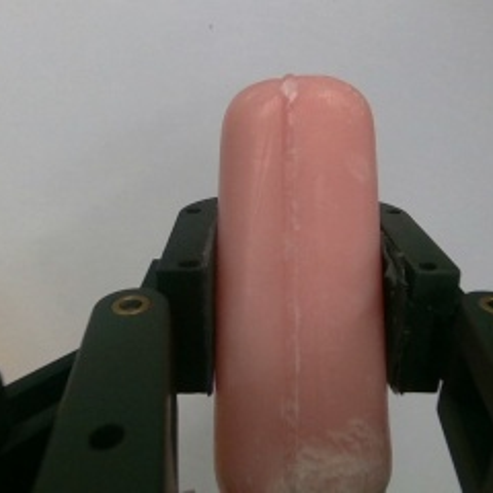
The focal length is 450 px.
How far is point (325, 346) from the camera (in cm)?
7.8
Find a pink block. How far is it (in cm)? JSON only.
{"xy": [300, 391], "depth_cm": 7.6}
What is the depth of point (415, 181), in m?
0.253
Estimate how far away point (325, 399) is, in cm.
7.5
